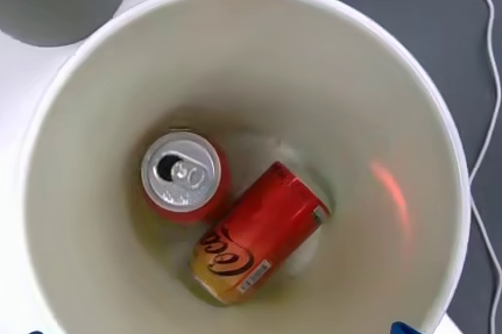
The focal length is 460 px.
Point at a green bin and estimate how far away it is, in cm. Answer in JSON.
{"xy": [238, 66], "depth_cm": 27.8}
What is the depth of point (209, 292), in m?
0.38
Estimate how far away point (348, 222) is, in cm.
32.9
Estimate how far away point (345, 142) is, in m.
0.30
